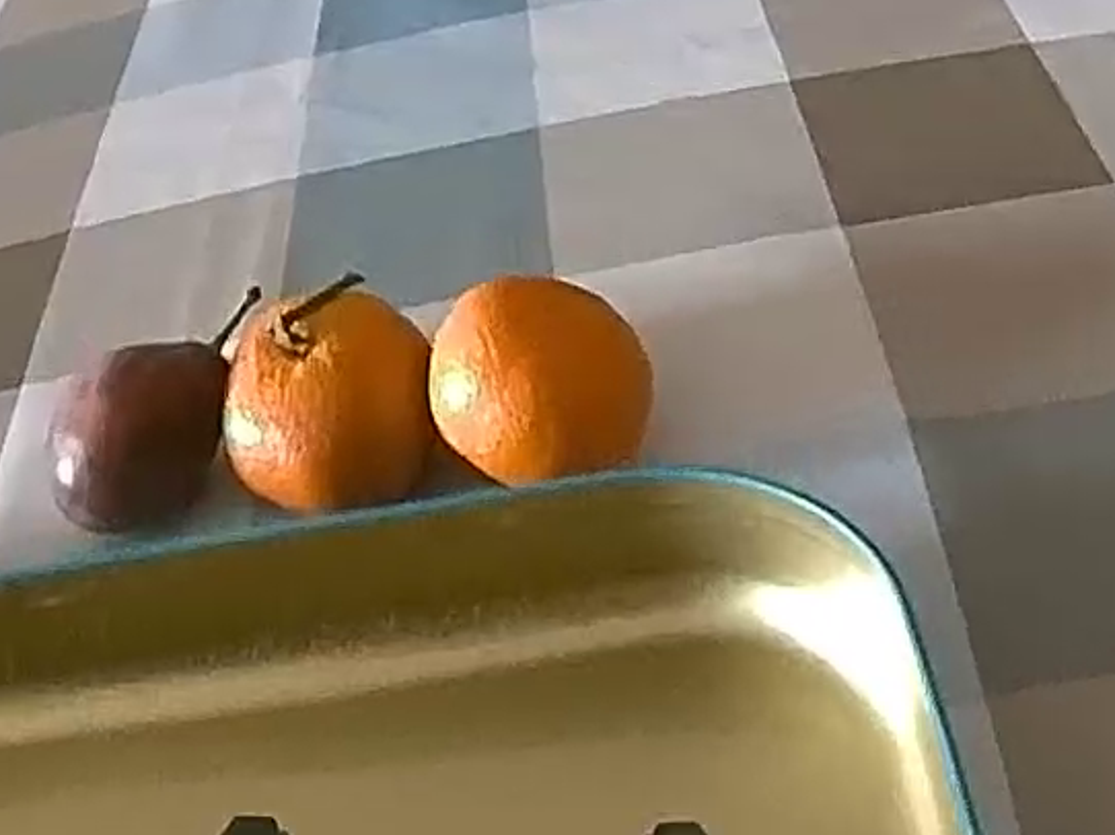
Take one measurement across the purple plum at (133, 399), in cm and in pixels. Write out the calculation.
True span ≈ 3.0 cm
Opposite edges: (73, 384), (220, 423)
Span in the image = √((220 - 73)² + (423 - 384)²) = 152 px
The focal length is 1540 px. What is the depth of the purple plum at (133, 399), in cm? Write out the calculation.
Depth = focal length × true span / span in the image = 1540 × 3.0 / 152 = 30.4 cm
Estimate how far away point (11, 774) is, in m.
0.261
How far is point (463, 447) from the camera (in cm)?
26.9
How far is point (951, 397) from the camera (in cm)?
27.8
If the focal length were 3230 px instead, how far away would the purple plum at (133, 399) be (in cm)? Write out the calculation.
Depth = focal length × true span / span in the image = 3230 × 3.0 / 152 = 63.8 cm
